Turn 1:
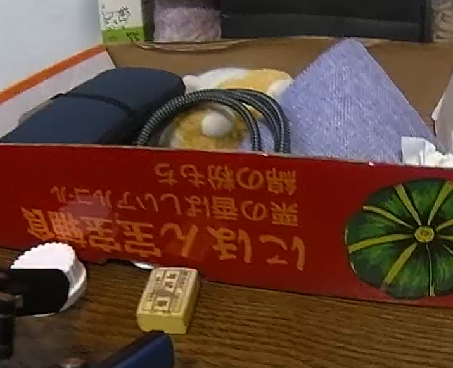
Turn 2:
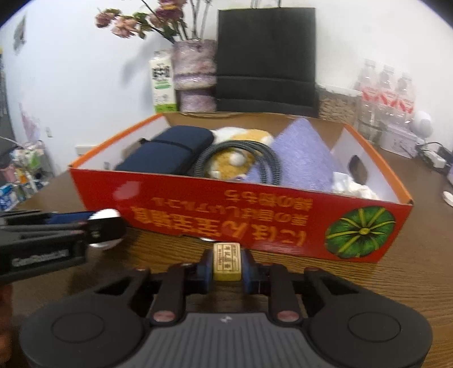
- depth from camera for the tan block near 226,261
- ~0.111 m
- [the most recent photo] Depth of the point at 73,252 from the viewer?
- ~0.091 m
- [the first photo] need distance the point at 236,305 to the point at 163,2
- ~0.537 m
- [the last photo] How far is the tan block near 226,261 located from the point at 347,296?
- ~0.069 m
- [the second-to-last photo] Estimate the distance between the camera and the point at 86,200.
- ~0.220 m
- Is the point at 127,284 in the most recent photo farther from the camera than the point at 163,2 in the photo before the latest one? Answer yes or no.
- No
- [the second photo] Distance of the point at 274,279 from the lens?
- ~0.078 m
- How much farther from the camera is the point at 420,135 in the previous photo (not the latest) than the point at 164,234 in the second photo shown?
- 0.072 m
